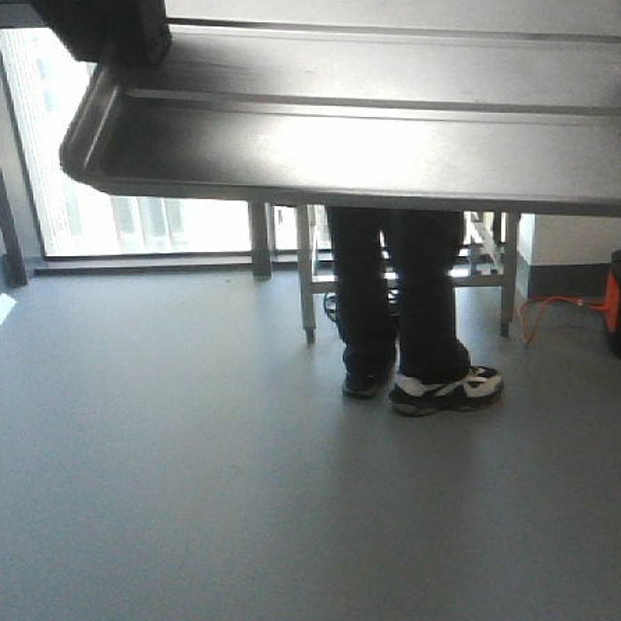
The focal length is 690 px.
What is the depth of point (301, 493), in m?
1.445
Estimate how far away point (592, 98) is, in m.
0.252
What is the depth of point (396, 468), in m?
1.510
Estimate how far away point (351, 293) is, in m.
1.732
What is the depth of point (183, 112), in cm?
25.2
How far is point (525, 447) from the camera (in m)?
1.564
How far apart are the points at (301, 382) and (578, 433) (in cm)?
72.2
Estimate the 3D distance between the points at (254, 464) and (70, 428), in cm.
50.6
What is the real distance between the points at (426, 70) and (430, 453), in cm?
136.9
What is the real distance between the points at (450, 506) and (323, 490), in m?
0.271
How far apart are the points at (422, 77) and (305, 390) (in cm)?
162.3
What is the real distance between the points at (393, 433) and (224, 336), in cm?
73.9
